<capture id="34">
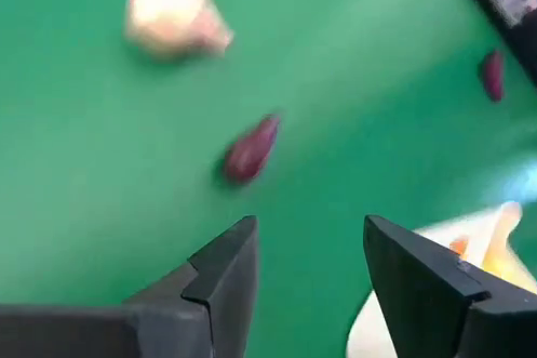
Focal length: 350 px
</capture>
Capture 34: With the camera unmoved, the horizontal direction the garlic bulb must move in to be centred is right.
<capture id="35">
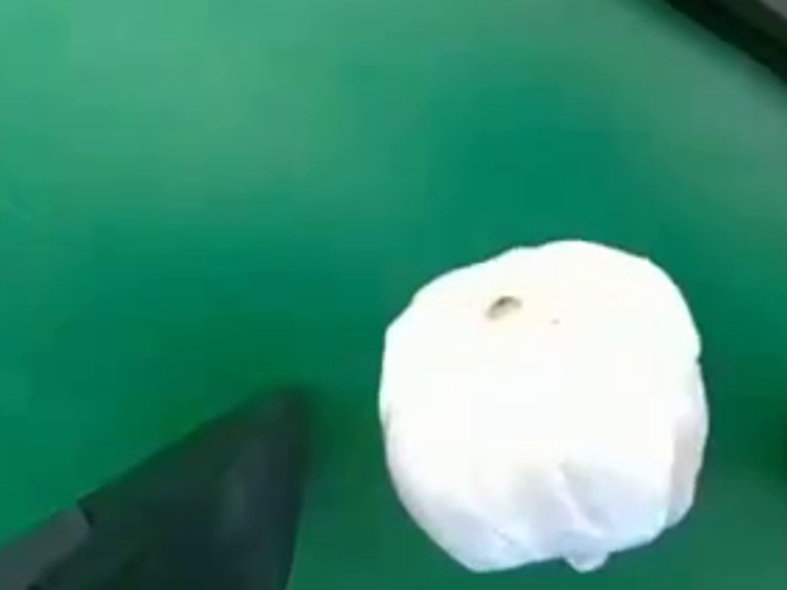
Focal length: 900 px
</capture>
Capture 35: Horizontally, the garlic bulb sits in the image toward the right.
